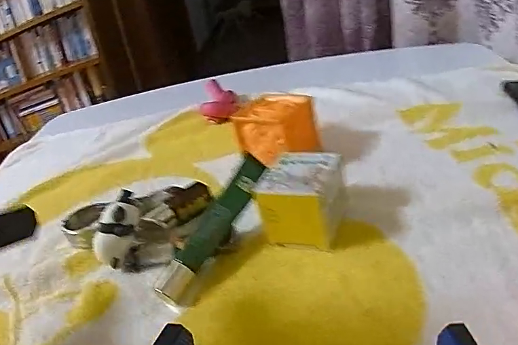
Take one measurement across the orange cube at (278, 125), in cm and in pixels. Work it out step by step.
Actual size ≈ 7.0 cm
Edge pixels: (236, 139), (313, 115)
Size in the image = sqrt((313 - 236)^2 + (139 - 115)^2) = 81 px
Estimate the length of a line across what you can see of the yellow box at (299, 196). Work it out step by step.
Actual size ≈ 6.2 cm
Edge pixels: (299, 153), (299, 244)
Size in the image = 244 - 153 = 91 px
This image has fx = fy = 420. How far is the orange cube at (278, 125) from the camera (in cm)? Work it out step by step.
Distance = focal length * actual size / size in the image = 420 * 7.0 / 81 = 36.3 cm
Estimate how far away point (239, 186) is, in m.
0.290
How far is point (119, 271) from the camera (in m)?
0.280
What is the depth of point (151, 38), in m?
1.613
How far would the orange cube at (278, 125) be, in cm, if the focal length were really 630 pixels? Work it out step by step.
Distance = focal length * actual size / size in the image = 630 * 7.0 / 81 = 54.4 cm
